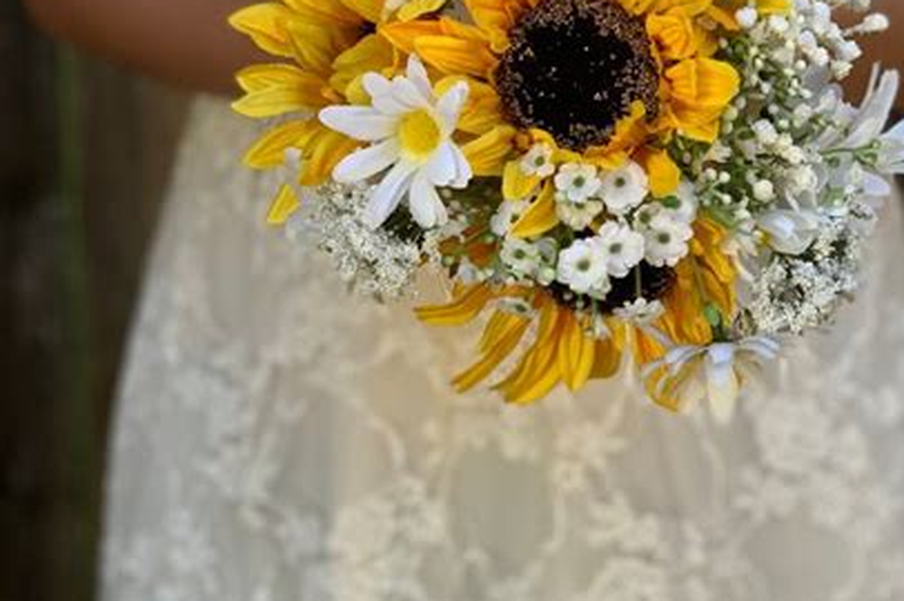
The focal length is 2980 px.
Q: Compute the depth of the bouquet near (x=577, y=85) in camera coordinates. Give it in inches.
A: About 36.7 inches.
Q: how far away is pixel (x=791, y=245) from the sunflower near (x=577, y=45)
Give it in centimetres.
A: About 9.4 centimetres.
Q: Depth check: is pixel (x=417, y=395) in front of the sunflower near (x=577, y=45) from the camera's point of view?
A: No.
